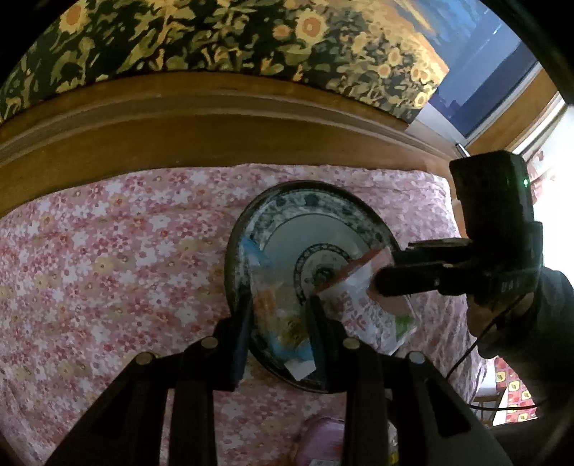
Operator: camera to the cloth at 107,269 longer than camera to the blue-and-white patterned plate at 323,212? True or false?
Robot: False.
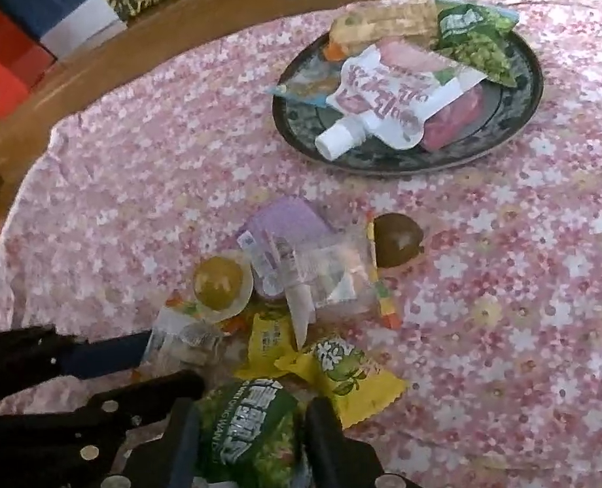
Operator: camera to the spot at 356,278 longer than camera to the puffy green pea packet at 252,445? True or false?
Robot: True.
